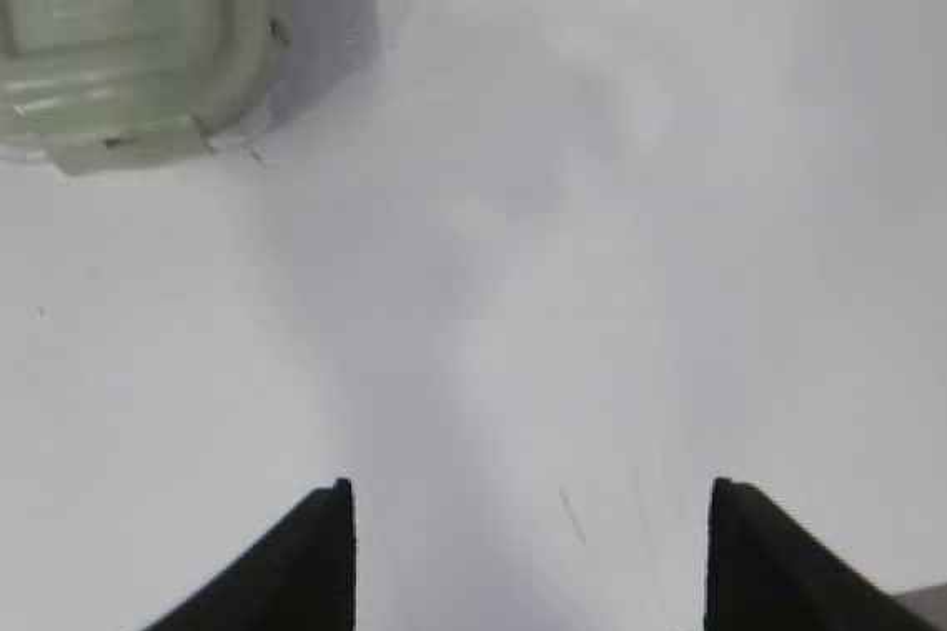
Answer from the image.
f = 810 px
**Question:** Robot self-check: advance 0.2 m in gripper direction; still short of the lunch box near <135, 75>? Answer yes or no.
**Answer:** no

**Question:** how much do we shift the wrist sideways to center the fingers on the lunch box near <135, 75>
**Answer:** left by 0.116 m

**Question:** In image space from the wrist cam, does the gripper go up or down toward the lunch box near <135, 75>?
**Answer:** up

